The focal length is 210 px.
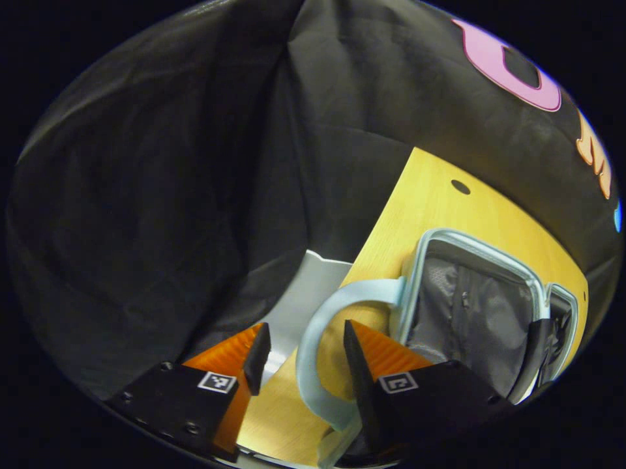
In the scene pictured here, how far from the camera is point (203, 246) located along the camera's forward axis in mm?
465

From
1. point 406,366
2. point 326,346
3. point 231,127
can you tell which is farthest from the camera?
point 231,127

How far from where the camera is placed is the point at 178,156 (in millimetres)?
308

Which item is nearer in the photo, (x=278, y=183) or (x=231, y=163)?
(x=231, y=163)

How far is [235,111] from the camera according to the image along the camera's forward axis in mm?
348

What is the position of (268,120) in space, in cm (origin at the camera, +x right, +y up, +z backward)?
(-10.9, 32.3, -43.8)

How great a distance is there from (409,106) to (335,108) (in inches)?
7.56

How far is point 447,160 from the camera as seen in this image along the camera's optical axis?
44.6 cm

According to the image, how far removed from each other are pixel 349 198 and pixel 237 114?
44.5 centimetres

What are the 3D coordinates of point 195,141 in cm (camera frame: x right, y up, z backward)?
(-22.6, 20.7, -31.9)

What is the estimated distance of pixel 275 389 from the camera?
0.134 metres

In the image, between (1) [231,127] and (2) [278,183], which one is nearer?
(1) [231,127]

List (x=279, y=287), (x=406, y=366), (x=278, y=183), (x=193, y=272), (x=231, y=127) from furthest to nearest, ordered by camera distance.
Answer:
(x=279, y=287) → (x=278, y=183) → (x=193, y=272) → (x=231, y=127) → (x=406, y=366)

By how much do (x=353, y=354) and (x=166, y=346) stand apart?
0.609 metres

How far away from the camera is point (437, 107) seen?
0.345m

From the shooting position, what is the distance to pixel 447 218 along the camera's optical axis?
302 mm

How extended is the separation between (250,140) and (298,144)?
6.34 inches

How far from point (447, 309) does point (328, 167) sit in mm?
551

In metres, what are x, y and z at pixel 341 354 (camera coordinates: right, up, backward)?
(0.027, -0.126, -0.162)

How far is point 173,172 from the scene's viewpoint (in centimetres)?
31.7

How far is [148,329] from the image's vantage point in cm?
34.8

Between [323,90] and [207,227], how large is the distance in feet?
1.615

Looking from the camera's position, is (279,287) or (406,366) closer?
(406,366)
